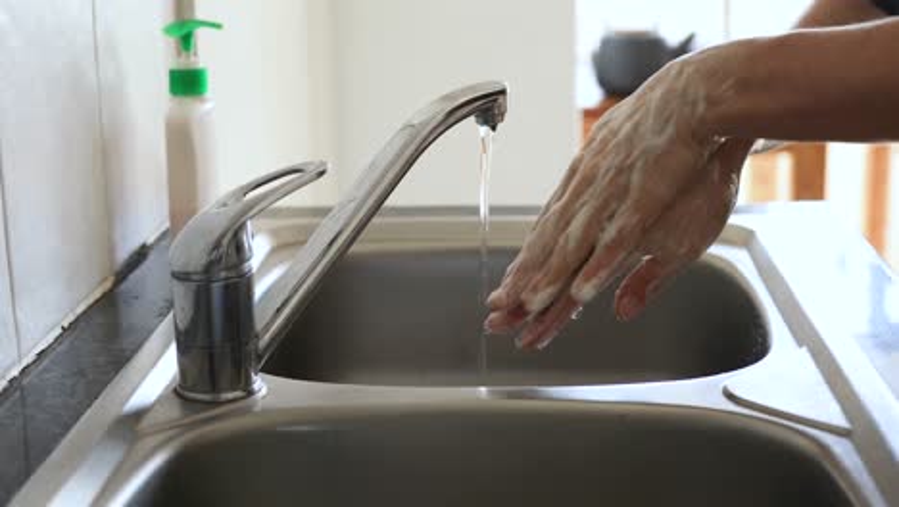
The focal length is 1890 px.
How far is the sink basin located at (x=452, y=346) from where the picture was taken, in feet? Roughly is fine. Digits only.
5
How far is the soap dispenser bottle located at (x=189, y=127) from where the picture was taken, in feet? Roughly is fine. Digits only.
5
How far is the dark pot located at (x=632, y=58) from where the picture was taken, in feet? Roughly is fine. Digits only.
10
How far is the chrome faucet located at (x=227, y=252) from where the picture was taken, in feet? Roughly is fine. Digits only.
4
How far is point (x=104, y=2) from where the picture was taken, in feet? Roughly is fine. Digits only.
4
How far is point (x=335, y=413) from where the picture was taken, in feet? Roughly is fine. Digits only.
4
